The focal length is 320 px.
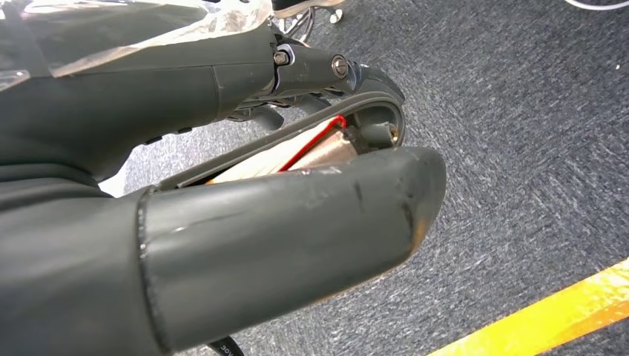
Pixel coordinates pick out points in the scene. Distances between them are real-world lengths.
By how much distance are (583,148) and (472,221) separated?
0.735 ft

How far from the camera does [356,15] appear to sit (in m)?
1.100

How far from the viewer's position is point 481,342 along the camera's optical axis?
54.4cm

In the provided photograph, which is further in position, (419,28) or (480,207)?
(419,28)

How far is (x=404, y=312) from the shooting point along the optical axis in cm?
64.2

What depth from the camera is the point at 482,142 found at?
67.0cm

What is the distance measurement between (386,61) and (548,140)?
49.2 cm

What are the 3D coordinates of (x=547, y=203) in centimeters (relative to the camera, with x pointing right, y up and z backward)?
(40.9, -4.0, -55.9)

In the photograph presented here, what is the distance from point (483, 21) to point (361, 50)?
363 millimetres

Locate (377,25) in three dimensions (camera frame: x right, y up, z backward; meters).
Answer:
(0.195, 0.498, -1.018)

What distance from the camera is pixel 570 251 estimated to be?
51.7cm

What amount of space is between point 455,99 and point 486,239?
1.098ft

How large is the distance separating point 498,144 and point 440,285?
0.308m

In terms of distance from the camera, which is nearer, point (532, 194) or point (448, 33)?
point (532, 194)

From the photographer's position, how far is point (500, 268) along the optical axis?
56.8 cm

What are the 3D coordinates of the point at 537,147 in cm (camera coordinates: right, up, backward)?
(42.0, 6.4, -60.2)

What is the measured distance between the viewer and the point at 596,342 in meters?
0.462

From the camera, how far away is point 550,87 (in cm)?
62.5

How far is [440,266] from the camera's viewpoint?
2.070 feet

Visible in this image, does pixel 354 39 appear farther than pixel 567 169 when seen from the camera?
Yes

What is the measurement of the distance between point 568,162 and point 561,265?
0.182m
